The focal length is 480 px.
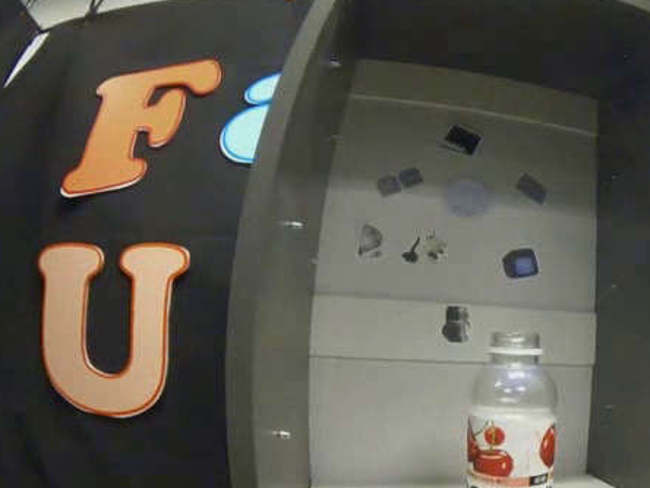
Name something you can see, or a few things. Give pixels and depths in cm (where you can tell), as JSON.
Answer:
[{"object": "open grey cabinet", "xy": [270, 277], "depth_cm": 27.6}, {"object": "clear bottle", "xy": [508, 452]}]

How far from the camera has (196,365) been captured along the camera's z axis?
2.226ft

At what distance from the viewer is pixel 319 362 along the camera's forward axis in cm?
52.7

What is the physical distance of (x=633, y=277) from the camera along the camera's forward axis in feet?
1.424

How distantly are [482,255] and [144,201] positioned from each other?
1.853 feet

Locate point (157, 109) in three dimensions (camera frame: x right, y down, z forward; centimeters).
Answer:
(-33.9, -29.1, 82.5)

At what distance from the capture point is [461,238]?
55.9 cm

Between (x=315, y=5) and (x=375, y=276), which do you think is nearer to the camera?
(x=315, y=5)

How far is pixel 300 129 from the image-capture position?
1.040 feet

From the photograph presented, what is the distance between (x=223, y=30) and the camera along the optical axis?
88.0cm

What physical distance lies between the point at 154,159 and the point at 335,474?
0.640 metres

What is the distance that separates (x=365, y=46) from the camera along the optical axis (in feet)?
1.952

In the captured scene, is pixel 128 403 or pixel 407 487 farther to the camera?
pixel 128 403

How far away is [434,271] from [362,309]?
0.101 metres

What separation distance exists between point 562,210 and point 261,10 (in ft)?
2.551

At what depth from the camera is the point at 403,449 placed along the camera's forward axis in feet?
1.625

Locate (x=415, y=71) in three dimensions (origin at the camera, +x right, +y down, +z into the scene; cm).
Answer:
(10.6, -28.6, 63.5)

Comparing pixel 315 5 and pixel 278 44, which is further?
pixel 278 44
